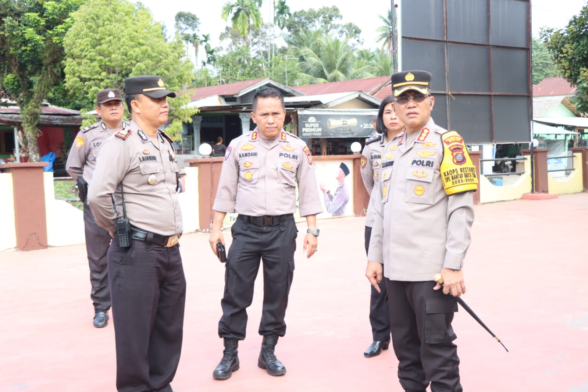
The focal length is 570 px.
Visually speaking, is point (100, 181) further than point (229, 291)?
No

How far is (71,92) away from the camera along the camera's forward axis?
18.4m

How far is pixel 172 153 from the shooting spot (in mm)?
3404

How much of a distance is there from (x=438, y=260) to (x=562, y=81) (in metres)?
33.6

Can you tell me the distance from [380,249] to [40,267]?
18.7 feet

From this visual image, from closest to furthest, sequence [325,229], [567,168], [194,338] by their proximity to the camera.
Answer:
[194,338] < [325,229] < [567,168]

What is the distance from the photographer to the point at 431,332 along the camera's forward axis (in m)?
2.69

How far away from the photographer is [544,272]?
6.59 metres

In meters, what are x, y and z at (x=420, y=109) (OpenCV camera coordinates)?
(0.63, -0.43, 2.86)

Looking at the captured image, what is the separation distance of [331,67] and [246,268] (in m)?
34.6

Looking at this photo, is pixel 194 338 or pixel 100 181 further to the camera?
pixel 194 338

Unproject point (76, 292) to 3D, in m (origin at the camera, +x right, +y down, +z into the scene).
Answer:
(-2.32, 1.03, 6.11)

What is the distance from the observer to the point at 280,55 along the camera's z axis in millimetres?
35594

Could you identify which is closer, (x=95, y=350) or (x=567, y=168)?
(x=95, y=350)

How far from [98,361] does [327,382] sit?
1.65 m

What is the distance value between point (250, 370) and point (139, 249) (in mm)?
1285

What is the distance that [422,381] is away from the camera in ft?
9.66

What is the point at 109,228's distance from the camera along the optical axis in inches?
122

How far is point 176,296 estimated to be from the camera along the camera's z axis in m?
3.28

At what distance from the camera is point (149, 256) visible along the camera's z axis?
10.1 ft

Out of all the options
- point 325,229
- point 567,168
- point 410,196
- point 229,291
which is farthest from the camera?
point 567,168

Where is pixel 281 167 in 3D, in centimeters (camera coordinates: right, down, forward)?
(-8, -19, 382)

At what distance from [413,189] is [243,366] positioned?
1.89 meters
